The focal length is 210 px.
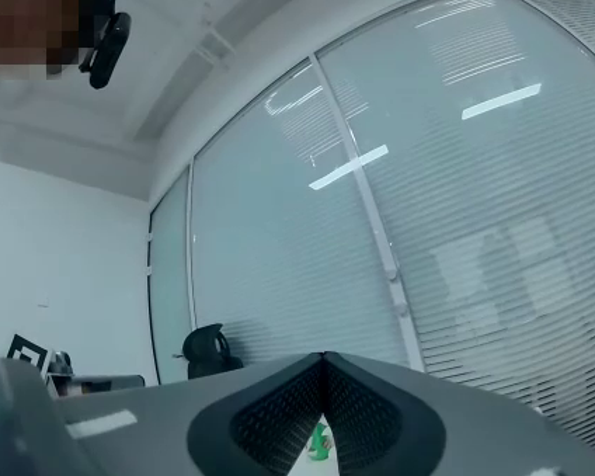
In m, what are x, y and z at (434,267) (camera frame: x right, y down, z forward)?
(0.356, 0.075, 0.480)

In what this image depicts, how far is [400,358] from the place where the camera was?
19.19 inches

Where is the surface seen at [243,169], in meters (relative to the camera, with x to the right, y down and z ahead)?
(-0.281, -0.353, 1.073)

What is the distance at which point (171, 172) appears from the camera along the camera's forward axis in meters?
1.785

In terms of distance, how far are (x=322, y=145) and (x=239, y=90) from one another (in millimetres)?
1014

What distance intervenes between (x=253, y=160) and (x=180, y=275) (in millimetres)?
874

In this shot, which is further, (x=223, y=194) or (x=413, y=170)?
(x=223, y=194)

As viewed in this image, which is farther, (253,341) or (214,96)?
(214,96)

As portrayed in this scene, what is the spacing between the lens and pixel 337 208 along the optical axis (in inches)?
27.48

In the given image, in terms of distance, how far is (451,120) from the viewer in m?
0.505

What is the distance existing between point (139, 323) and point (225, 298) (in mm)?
1299

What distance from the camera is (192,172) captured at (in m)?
1.473

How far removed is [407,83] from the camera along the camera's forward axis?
612 millimetres

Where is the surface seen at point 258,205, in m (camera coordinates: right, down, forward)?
(-0.172, -0.143, 0.945)

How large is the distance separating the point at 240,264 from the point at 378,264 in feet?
2.023

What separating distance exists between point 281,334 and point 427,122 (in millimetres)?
891

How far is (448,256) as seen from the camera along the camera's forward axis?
1.517ft

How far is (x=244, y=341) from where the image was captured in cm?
86.5

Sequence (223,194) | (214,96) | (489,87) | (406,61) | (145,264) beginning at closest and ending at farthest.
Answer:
(489,87)
(406,61)
(223,194)
(214,96)
(145,264)

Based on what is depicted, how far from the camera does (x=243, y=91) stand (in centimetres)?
129.4

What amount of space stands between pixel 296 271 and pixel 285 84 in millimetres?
995

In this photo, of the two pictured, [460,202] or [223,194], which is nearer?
[460,202]

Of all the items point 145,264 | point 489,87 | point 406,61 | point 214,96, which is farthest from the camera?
point 145,264
